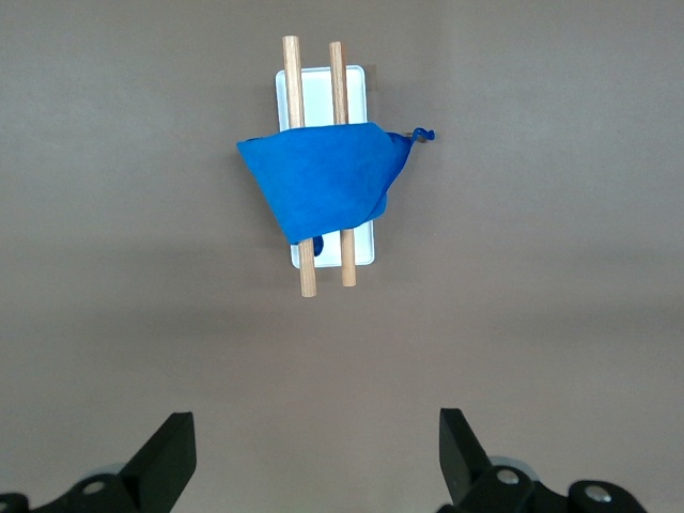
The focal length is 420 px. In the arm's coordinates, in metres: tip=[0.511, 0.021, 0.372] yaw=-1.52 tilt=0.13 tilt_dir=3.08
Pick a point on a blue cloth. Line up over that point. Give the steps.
Blue cloth: pixel (324, 176)
Going straight down, the gripper lands at: (339, 263)
Gap right in the picture: about -0.010 m
Gap up in the picture: about 0.091 m
Picture right, in the arm's axes = (cos(yaw), sin(yaw)) = (cos(-1.52), sin(-1.52)) = (0.051, -0.999)
Picture up, in the arm's axes = (-sin(yaw), cos(yaw)) = (0.999, 0.051)
Move = gap right * picture right + gap up * picture up = -0.010 * (0.051, -0.999) + 0.091 * (0.999, 0.051) = (0.090, 0.015) m
Goal = tip + move = (0.511, 0.021) + (0.090, 0.015) = (0.601, 0.036) m
Length of the move = sqrt(0.090^2 + 0.015^2) = 0.091 m
Lined up to begin with (within 0.02 m)? 0.091 >= 0.02, so no
